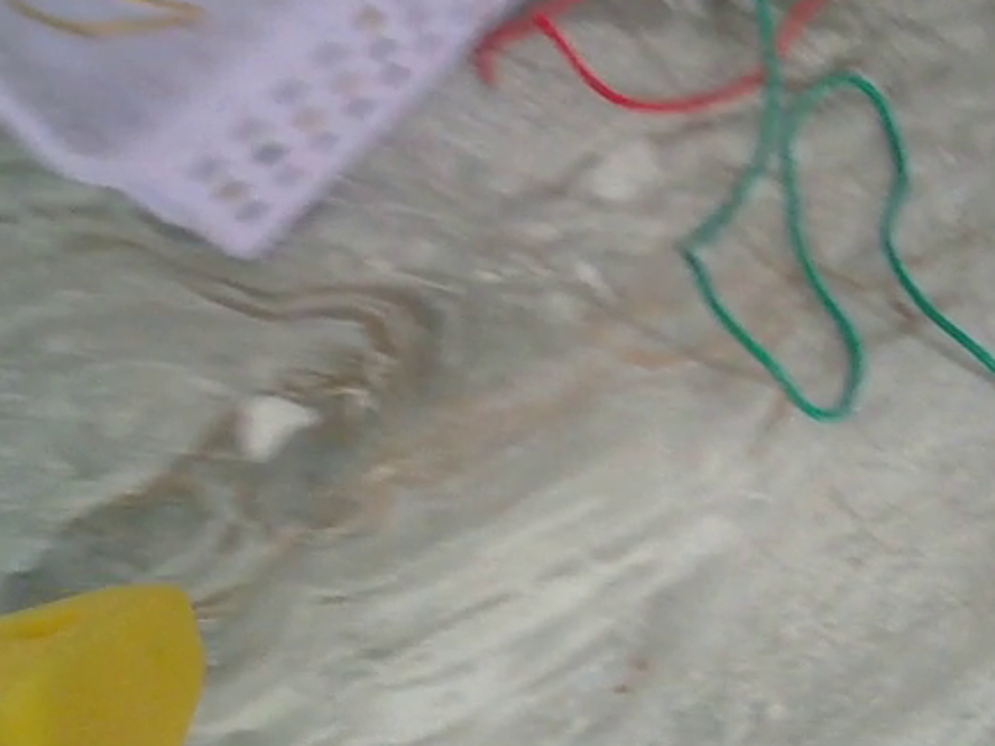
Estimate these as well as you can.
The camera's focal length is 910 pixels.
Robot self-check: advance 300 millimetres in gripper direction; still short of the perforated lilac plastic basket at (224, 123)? Nope.
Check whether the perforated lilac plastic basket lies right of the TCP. Nope.
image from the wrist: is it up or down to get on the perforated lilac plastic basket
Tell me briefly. Looks like up.
